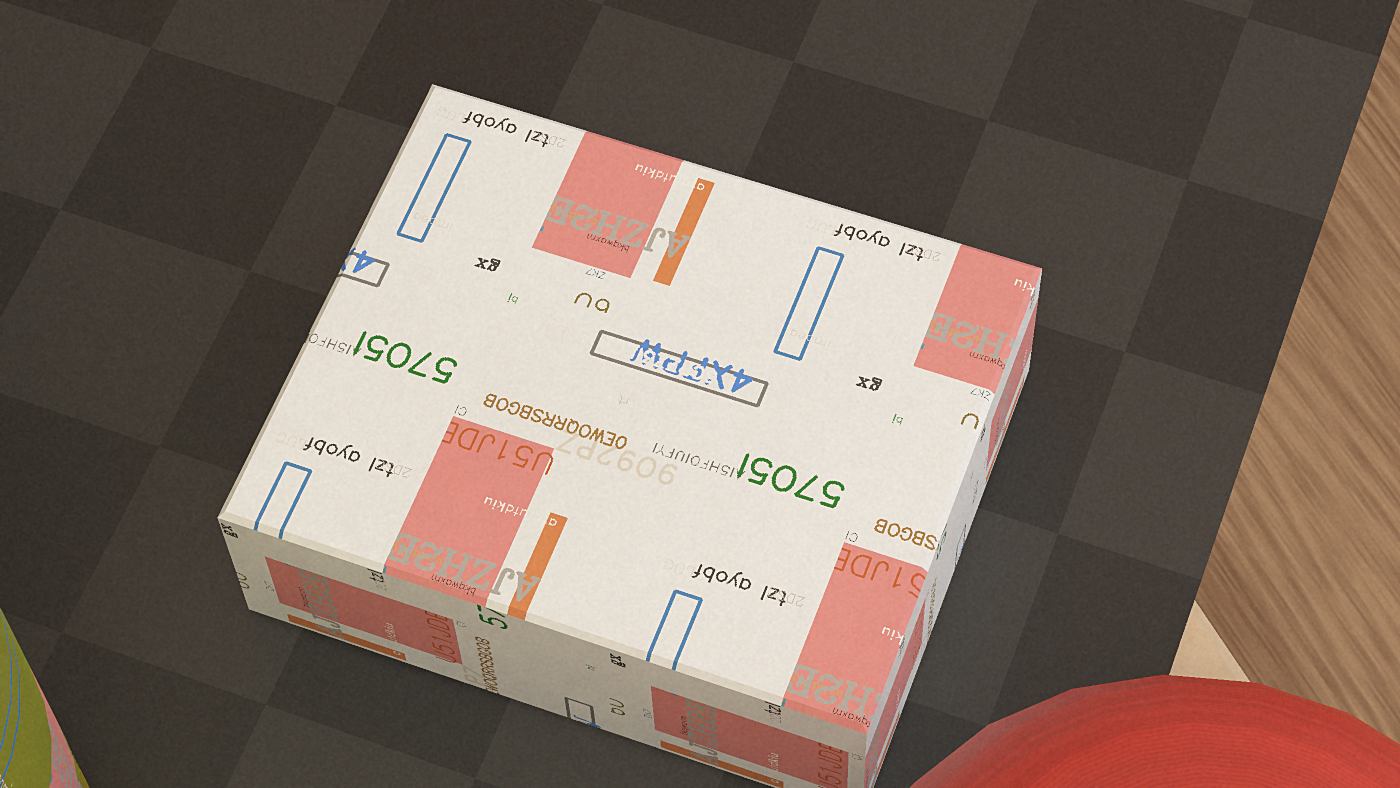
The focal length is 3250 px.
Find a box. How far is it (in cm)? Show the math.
Position in the image: (637, 443)
Endpoints: (312, 326), (962, 546)
Apparent size = sqrt((962 - 312)^2 + (546 - 326)^2) = 686 px
Real size ≈ 8.7 cm
Depth = focal length * real size / apparent size = 3250 * 8.7 / 686 = 41.2 cm
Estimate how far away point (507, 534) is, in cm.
39.6
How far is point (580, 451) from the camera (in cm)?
40.1
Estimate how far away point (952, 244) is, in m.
0.414
